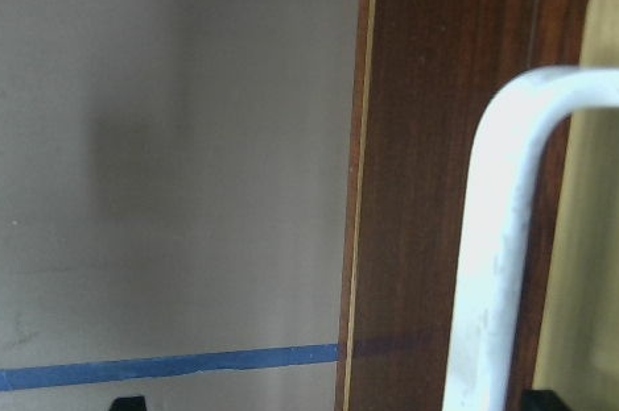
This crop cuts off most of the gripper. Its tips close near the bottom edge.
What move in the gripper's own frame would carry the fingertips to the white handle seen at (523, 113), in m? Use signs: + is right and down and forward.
[0.034, -0.076, -0.035]

